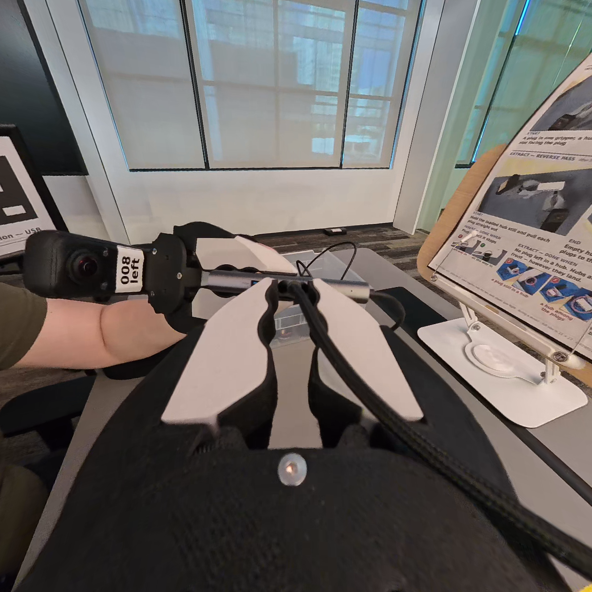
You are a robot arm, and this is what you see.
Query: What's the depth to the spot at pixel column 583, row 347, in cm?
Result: 27.5 cm
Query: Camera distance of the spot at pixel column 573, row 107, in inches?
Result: 12.9 in
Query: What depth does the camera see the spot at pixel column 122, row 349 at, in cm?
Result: 38.8 cm
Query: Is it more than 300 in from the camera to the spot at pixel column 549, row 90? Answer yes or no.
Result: no
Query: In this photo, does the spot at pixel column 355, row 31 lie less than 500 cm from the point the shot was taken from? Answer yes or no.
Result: yes
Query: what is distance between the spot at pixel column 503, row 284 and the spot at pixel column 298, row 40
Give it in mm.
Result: 3056 mm
